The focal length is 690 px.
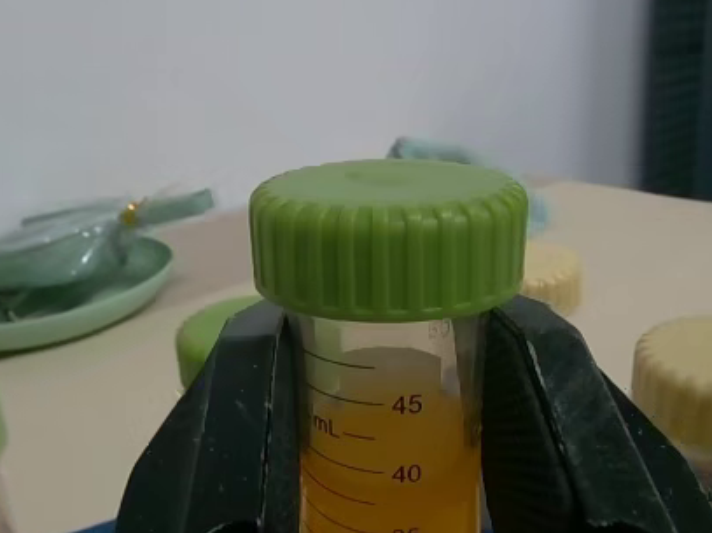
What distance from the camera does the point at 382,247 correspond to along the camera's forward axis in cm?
7.2

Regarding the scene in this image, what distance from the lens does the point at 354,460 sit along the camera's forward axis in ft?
0.290

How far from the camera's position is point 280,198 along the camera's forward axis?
0.078m

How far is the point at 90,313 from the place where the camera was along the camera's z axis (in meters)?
0.431

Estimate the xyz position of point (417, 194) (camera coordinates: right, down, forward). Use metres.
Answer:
(0.007, -0.008, 0.078)

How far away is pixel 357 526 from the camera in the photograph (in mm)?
92

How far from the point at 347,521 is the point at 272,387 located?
0.088ft

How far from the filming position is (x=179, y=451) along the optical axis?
6.8 cm

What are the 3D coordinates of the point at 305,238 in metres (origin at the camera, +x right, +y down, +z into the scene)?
(-0.006, -0.003, 0.074)

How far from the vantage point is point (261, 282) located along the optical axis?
0.082 meters

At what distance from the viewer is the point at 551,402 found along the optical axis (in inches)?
2.86

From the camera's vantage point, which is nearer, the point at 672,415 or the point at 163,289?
the point at 672,415

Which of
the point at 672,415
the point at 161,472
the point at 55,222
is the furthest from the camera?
the point at 55,222

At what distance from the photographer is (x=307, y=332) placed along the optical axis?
0.279 feet

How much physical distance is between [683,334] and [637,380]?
0.044ft

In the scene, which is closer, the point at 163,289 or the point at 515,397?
the point at 515,397

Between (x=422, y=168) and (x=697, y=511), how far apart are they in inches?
1.99

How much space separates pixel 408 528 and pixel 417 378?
0.022m

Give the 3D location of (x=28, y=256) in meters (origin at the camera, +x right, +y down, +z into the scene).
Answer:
(-0.214, -0.007, 0.438)

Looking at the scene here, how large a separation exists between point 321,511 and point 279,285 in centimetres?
3.5

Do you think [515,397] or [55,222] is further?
[55,222]

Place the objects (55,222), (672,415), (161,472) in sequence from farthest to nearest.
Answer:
(55,222) → (672,415) → (161,472)

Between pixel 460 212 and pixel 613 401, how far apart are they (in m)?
0.025
